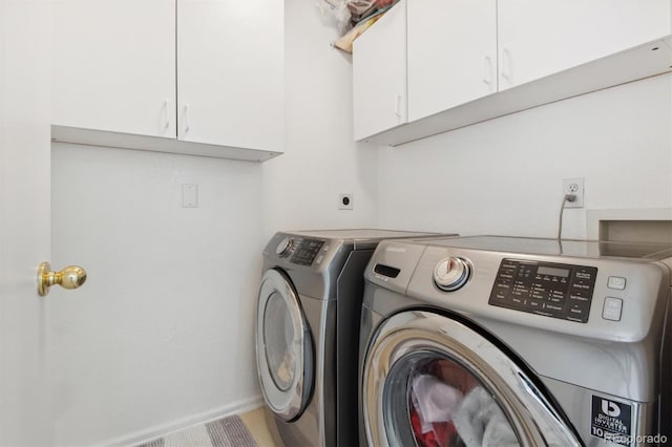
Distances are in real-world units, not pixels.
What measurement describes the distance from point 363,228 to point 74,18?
1705 millimetres

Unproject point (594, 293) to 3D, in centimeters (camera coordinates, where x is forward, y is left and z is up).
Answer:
(58, -46, -12)

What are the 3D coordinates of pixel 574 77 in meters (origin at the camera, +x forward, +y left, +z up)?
(1.11, -0.81, 0.50)

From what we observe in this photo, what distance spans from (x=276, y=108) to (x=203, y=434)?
5.39 ft

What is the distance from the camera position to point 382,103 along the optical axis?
1737mm

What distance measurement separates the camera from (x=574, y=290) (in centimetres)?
61

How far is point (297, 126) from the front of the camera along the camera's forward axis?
2.00m

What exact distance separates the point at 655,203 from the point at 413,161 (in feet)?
3.74

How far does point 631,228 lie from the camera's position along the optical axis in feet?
3.84

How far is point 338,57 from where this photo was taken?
214 cm

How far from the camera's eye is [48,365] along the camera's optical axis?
3.00 feet

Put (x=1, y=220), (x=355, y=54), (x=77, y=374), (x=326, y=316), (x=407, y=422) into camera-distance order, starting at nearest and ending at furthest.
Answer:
(x=1, y=220) < (x=407, y=422) < (x=326, y=316) < (x=77, y=374) < (x=355, y=54)

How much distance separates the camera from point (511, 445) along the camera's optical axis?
27.8 inches

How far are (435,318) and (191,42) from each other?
1.42 meters

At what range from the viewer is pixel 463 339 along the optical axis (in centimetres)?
71

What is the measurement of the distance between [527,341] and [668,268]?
27cm

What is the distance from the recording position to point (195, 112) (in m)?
1.39

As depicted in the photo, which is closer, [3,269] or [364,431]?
[3,269]

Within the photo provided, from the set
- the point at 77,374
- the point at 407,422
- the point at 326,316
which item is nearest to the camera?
the point at 407,422

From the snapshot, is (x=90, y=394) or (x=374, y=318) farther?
(x=90, y=394)

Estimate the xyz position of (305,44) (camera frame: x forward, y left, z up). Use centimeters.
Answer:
(201, 19, 109)

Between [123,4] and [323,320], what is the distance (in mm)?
1404

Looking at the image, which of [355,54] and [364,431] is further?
[355,54]
